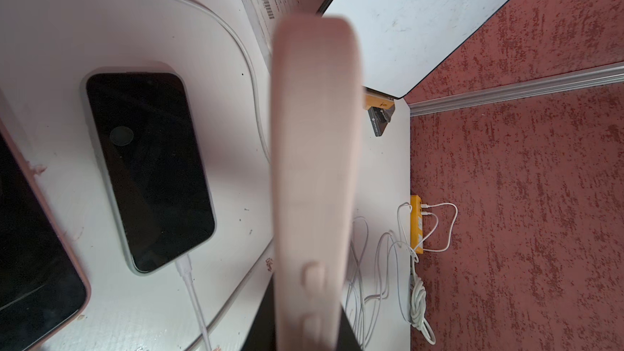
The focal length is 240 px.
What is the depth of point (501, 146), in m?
0.709
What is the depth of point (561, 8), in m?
0.482
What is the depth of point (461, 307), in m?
0.648
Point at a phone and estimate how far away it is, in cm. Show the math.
Location: (153, 169)
Opposite edges: (129, 72), (173, 259)
Apparent size = √((173 − 129)² + (259 − 72)²) = 192 px
True size ≈ 14.7 cm
Depth = focal length × true size / apparent size = 240 × 14.7 / 192 = 18.4 cm
